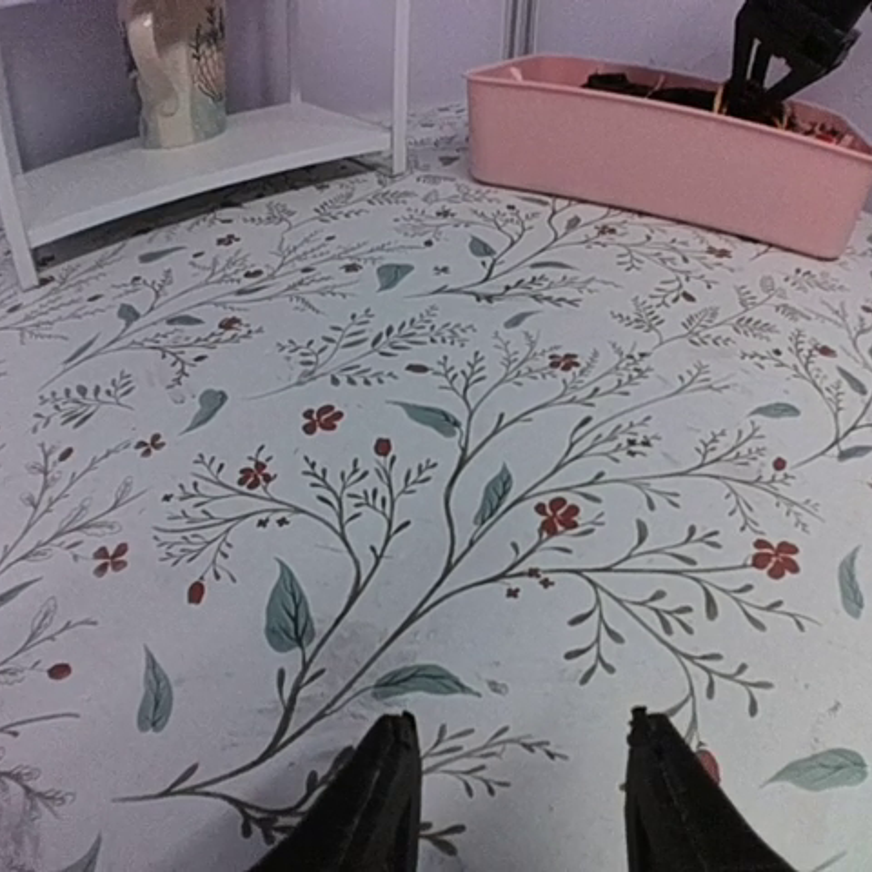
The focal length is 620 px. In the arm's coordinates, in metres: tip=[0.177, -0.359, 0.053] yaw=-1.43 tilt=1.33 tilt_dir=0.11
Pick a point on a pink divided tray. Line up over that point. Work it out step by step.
Pink divided tray: at (763, 182)
Spot straight below the gripper: (504, 814)
Error right in the picture ≈ 0.161 m
Error up in the picture ≈ 0.348 m
Picture right, in the arm's axes = (cos(yaw), sin(yaw)) = (cos(-1.43), sin(-1.43)) = (0.140, -0.990)
Picture up, in the arm's axes = (-sin(yaw), cos(yaw)) = (0.990, 0.140)
Move = error right × picture right + error up × picture up = 0.161 × (0.140, -0.990) + 0.348 × (0.990, 0.140) = (0.367, -0.111) m
Target = tip + move = (0.177, -0.359) + (0.367, -0.111) = (0.544, -0.470) m
Distance to move = √(0.367² + (-0.111)²) = 0.383 m
Lined up already (within 0.02 m)? 0.383 ≥ 0.02, so no
